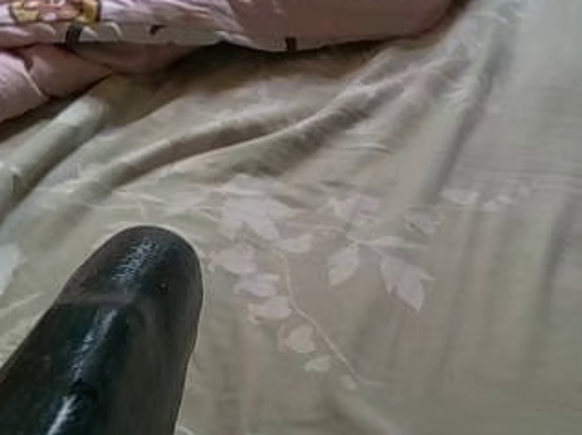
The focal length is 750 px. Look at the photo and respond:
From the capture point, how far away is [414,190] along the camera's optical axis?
20.61 inches

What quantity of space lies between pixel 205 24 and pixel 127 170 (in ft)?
0.480

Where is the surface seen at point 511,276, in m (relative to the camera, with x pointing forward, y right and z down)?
(0.463, 0.141, 0.038)

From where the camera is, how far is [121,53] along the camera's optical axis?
0.607 meters

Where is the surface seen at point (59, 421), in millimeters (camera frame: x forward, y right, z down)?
(62, -19, 17)

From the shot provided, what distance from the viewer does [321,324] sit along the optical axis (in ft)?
1.447

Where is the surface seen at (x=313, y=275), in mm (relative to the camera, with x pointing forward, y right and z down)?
(471, 14, 37)

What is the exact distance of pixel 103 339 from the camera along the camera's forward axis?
0.071m

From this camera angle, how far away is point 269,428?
39.3 centimetres

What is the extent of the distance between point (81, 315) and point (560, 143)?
0.539 m

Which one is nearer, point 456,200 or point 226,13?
point 456,200

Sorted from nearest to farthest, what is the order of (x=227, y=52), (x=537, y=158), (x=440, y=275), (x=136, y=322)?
1. (x=136, y=322)
2. (x=440, y=275)
3. (x=537, y=158)
4. (x=227, y=52)

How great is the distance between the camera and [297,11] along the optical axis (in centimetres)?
62.6

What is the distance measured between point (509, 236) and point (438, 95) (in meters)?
0.161

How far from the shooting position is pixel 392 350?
1.397 feet

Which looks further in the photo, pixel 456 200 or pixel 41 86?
pixel 41 86

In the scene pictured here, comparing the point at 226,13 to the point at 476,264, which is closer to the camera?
the point at 476,264

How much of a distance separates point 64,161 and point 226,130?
0.120 meters

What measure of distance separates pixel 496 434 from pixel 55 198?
1.100ft

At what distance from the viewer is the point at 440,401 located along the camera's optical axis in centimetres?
40.0

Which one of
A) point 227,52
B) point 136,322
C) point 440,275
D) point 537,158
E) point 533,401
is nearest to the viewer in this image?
point 136,322

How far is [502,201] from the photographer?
51.3 cm

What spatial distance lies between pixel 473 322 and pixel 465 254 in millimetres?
56
